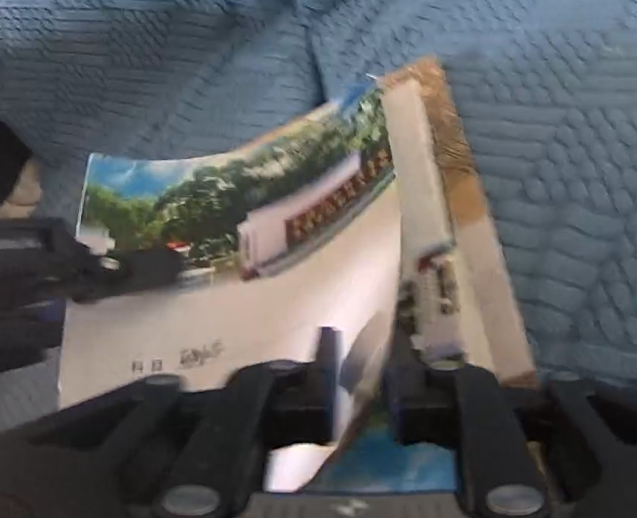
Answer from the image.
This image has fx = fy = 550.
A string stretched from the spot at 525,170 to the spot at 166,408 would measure 19.6cm.
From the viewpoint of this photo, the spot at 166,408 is 8.2cm away.
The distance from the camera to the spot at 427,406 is 9.1cm.
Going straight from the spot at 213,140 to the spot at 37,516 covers 35.6cm.
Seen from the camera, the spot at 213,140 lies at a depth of 38.9cm.
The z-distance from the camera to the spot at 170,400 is 8.4cm.
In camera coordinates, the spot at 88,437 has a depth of 7.6cm.
